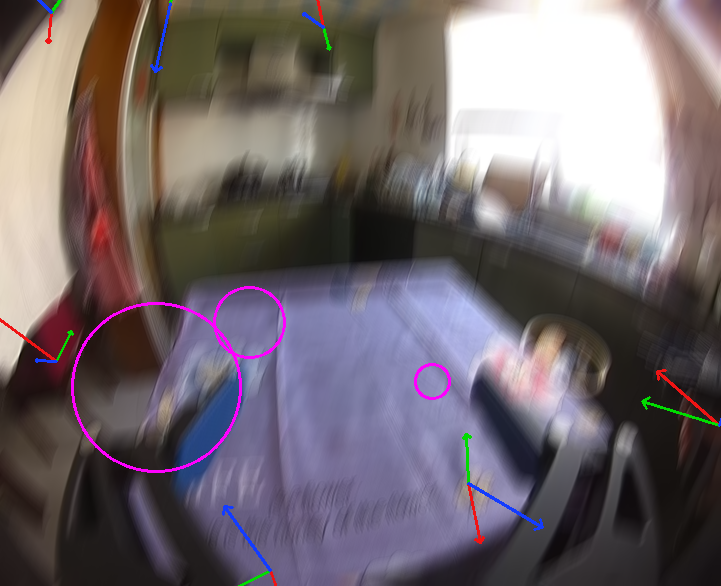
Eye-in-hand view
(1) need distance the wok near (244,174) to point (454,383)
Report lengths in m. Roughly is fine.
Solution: 2.0 m.
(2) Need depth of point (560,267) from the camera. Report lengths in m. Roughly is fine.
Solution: 0.8 m.
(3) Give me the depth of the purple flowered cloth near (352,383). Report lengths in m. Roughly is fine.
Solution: 0.4 m.
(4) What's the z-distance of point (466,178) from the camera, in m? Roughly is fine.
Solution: 1.6 m.
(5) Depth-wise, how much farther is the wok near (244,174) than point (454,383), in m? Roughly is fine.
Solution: 1.4 m.
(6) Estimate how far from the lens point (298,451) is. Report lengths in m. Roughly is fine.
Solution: 0.3 m.
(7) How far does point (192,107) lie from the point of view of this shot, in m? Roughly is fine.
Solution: 1.6 m.
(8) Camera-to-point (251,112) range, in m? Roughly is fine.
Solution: 1.8 m.
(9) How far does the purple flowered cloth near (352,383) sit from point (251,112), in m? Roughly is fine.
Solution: 2.4 m.
